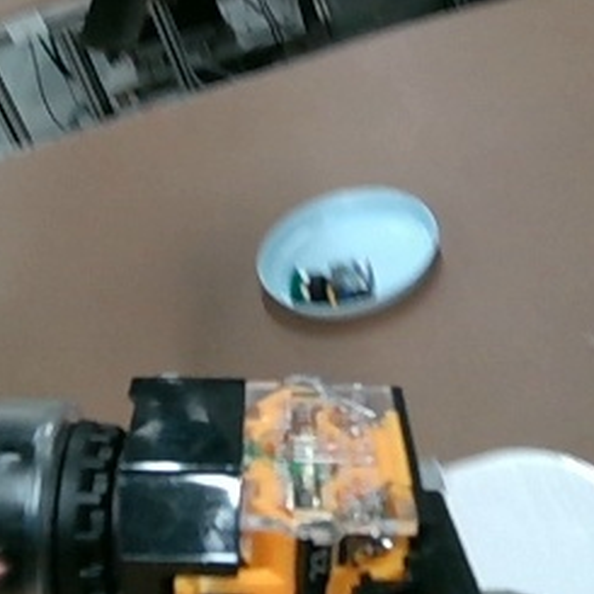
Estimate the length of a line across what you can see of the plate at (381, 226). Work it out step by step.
True size ~ 18.2 cm
Edge pixels: (263, 281), (438, 223)
Size in the image = sqrt((438 - 263)**2 + (281 - 223)**2) = 184 px
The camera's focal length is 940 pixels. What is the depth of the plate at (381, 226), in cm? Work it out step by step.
Distance = focal length * true size / size in the image = 940 * 18.2 / 184 = 93.0 cm
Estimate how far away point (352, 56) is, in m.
1.337
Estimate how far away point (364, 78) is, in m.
1.271
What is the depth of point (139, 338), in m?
0.953
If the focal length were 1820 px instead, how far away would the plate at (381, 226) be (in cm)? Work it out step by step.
Distance = focal length * true size / size in the image = 1820 * 18.2 / 184 = 180.0 cm
